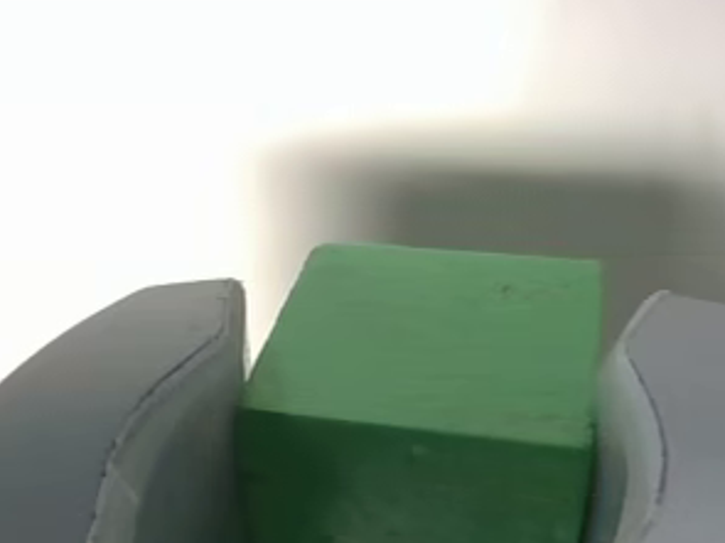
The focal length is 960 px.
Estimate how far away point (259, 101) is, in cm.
18.7
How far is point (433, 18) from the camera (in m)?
0.169
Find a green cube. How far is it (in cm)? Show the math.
Position in the image: (414, 421)
Opposite edges: (236, 435), (591, 461)
Span in pixels = √((591 - 236)² + (461 - 435)²) = 356 px
Physical span ≈ 3.7 cm
Distance = focal length × physical span / span in pixels = 960 × 3.7 / 356 = 10.0 cm
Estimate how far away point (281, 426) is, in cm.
10.5
